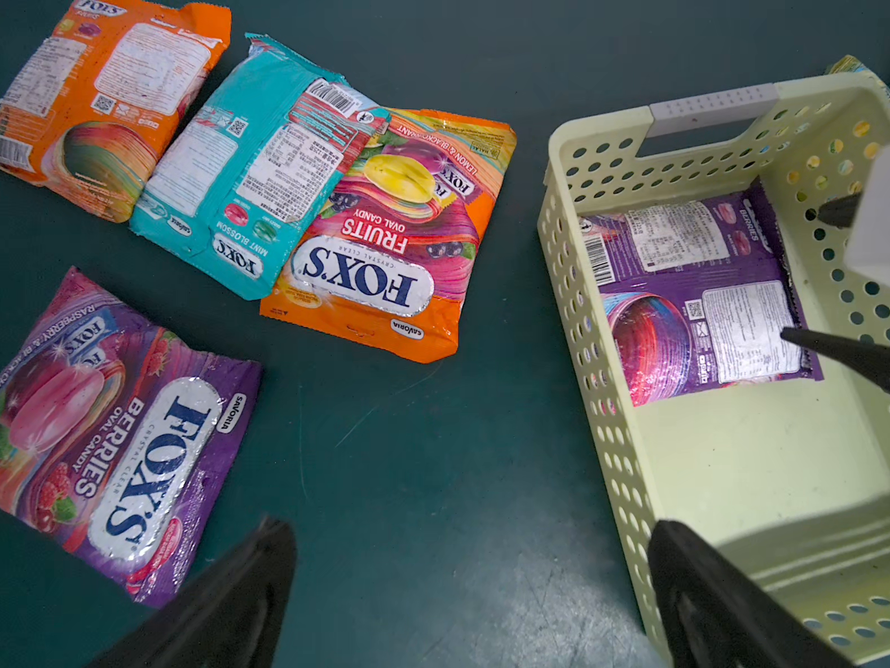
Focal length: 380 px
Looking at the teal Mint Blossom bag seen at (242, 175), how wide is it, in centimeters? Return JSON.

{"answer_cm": 16.2}

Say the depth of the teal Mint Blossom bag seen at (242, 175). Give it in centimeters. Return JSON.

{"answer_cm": 25.5}

